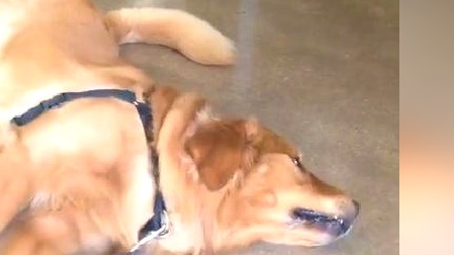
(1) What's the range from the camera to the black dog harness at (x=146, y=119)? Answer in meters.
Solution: 1.802 m from the camera.
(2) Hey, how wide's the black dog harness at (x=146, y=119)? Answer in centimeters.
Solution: 27.7 cm
